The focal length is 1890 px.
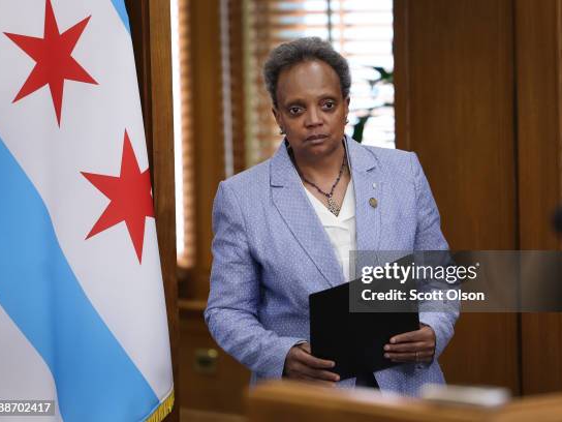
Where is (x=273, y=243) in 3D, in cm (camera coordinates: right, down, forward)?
(-2, 8, 447)

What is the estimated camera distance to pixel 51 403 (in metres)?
4.43

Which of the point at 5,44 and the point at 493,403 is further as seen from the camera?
the point at 5,44

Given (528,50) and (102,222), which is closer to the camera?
(102,222)

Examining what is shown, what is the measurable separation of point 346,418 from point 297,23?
7.16m

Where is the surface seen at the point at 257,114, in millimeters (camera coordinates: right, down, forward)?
(-118, -490, 9602)

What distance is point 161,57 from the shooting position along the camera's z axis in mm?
5362

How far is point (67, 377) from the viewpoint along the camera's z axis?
14.7 feet

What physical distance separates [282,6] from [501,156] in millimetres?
3266

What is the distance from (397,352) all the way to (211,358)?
5.26 meters

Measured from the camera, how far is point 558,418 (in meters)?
2.06

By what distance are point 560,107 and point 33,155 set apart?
2.00m

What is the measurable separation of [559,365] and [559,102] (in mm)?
829

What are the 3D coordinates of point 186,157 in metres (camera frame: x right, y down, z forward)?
(-0.49, -0.28, 9.80)

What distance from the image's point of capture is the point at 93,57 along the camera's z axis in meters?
4.59

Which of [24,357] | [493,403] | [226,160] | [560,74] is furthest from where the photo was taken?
[226,160]

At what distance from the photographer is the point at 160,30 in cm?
537

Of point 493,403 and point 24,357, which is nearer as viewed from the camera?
point 493,403

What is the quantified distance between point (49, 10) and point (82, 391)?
0.91 m

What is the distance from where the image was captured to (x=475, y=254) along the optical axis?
6.36 meters

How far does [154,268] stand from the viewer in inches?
184

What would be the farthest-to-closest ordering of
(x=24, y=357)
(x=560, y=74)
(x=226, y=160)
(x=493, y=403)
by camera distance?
(x=226, y=160)
(x=560, y=74)
(x=24, y=357)
(x=493, y=403)

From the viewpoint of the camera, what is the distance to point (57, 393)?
176 inches
